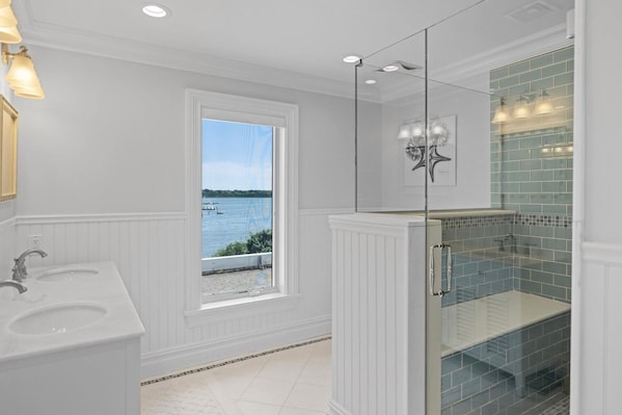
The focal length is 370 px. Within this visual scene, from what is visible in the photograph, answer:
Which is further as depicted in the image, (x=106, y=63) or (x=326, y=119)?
(x=326, y=119)

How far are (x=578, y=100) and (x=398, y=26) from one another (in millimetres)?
1618

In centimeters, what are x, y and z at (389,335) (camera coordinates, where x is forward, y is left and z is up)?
(183, -39, -63)

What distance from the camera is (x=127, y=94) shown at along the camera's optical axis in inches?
111

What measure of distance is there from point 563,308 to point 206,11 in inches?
93.8

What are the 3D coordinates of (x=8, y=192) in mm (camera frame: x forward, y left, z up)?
(2117, 1737, 83)

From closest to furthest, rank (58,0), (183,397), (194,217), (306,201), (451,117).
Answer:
(451,117), (58,0), (183,397), (194,217), (306,201)

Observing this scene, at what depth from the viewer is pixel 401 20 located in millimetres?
2407

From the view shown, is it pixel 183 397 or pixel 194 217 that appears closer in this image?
pixel 183 397

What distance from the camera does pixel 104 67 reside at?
2.73 m

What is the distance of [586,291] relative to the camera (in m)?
1.17

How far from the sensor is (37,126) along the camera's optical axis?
2520mm

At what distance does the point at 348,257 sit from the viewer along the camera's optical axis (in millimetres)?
2129

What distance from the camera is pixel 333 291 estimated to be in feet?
7.42

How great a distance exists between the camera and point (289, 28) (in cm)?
251

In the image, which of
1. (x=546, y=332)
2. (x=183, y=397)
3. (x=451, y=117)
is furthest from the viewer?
(x=183, y=397)

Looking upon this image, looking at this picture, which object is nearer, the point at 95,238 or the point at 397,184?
the point at 397,184

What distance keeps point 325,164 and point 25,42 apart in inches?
99.7

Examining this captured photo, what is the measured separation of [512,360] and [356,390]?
2.68ft

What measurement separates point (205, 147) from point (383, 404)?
94.9 inches

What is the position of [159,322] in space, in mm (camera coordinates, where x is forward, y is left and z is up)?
(2947, 1209, -918)

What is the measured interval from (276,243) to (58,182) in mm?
1858

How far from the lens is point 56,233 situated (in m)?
2.58
